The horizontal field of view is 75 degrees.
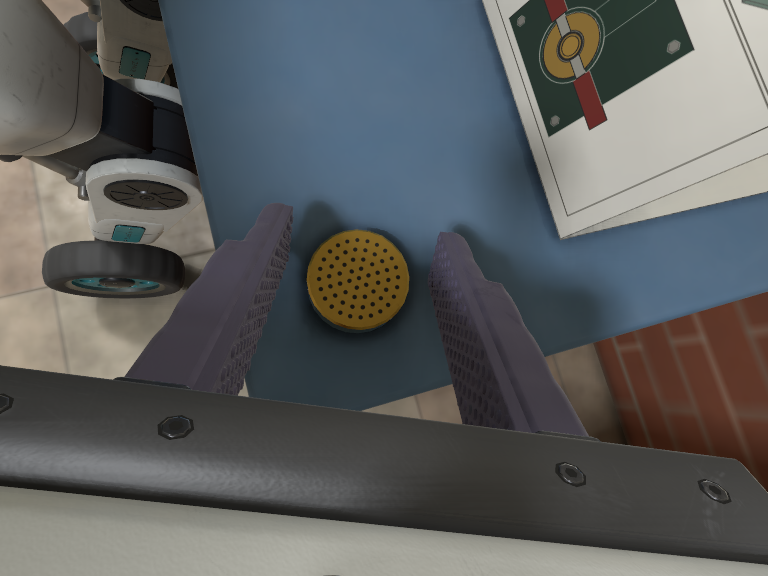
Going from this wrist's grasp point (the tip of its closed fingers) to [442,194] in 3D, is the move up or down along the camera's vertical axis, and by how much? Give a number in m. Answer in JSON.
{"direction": "up", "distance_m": 0.030}

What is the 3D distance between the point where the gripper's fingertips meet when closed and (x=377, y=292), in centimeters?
2.5

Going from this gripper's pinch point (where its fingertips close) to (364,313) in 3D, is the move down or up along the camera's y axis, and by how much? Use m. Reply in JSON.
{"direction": "down", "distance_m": 0.029}

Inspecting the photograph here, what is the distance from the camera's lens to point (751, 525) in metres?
0.073

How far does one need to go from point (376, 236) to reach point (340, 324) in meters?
0.043

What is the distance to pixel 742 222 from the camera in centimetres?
27.2

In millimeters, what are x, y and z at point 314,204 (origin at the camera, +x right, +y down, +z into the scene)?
(-34, -41, 242)

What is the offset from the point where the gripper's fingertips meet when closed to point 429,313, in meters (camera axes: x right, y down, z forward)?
(0.031, 0.030, 0.031)

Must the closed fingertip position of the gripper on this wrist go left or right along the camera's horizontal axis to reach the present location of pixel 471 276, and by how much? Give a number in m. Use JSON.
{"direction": "right", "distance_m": 0.038}

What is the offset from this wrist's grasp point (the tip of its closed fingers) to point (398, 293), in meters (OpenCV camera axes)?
(0.015, 0.020, 0.015)

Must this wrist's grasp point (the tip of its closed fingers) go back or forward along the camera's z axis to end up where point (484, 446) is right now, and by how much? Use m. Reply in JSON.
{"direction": "back", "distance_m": 0.130}

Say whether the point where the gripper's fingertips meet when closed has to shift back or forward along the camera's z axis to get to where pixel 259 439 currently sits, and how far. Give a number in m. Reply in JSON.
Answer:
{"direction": "back", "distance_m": 0.137}

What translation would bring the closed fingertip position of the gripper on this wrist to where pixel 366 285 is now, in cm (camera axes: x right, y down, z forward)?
(0.1, 1.7, 1.3)

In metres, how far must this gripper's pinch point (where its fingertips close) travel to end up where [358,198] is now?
0.046

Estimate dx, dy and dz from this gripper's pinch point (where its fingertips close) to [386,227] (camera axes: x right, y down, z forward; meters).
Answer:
(0.010, -0.012, 0.037)

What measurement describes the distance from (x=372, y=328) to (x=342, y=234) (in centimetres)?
4.4

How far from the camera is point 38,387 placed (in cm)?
7.1

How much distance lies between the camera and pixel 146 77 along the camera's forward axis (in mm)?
758

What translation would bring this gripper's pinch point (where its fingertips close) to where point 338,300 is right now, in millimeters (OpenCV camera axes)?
(-11, 23, 11)

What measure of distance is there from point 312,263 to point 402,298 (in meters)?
0.043
